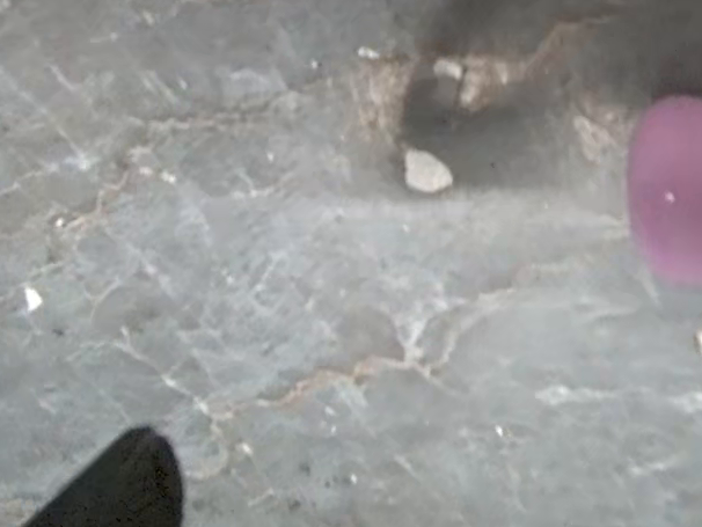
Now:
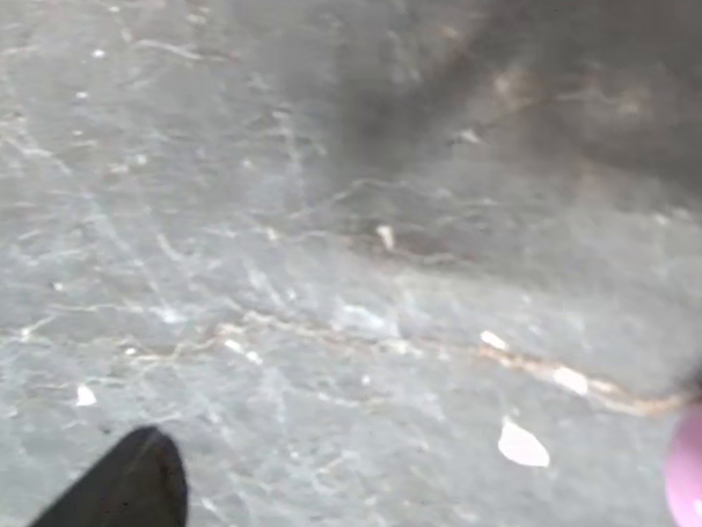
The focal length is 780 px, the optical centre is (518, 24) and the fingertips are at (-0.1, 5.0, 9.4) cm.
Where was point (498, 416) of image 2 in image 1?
[396, 143]
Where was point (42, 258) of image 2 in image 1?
out of view
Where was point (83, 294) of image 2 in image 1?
[4, 172]
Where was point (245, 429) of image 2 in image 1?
[179, 269]
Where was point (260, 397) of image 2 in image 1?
[184, 224]
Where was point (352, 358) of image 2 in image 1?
[253, 135]
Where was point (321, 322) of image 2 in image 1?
[215, 105]
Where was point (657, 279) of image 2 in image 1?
out of view
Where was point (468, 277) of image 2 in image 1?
out of view
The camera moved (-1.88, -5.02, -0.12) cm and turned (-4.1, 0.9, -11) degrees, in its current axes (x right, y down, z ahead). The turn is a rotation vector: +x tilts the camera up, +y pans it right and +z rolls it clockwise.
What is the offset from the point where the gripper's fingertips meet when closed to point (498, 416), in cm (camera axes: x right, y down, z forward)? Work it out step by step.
Match in image 1: (396, 143)
Lens distortion: small
Corrected for the turn = (396, 143) rotated by (4.1, -0.9, 11) degrees = (369, 61)
Parallax in y = 61 - 416 = -355 px
Pixels from centre = 61 - 24 = 37 px
Depth = (focal length * move down - pixels from centre * move ahead) / parallax = (780 * (-5.02) - 37 * (-0.12)) / (-355) = (-3915.6 - (-4.44)) / (-355) = -3911.16 / (-355) = 11.0 cm
Right of the camera: about -0.3 cm
Down from the camera: about 5.2 cm
Offset = (right, down, depth) - fingertips = (-0.3, 5.2, 11.0) - (-0.1, 5.0, 9.4) = (-0.2, 0.2, 1.6) cm
Between the fingers? maybe
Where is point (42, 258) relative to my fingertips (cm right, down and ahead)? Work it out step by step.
Match in image 1: out of view, so can't triangulate
Depth: about 14.5 cm
Right of the camera: about -8.8 cm
Down from the camera: about 4.1 cm
Offset = (right, down, depth) - fingertips = (-8.8, 4.1, 14.5) - (-0.1, 5.0, 9.4) = (-8.7, -0.9, 5.1) cm
Between the fingers? no
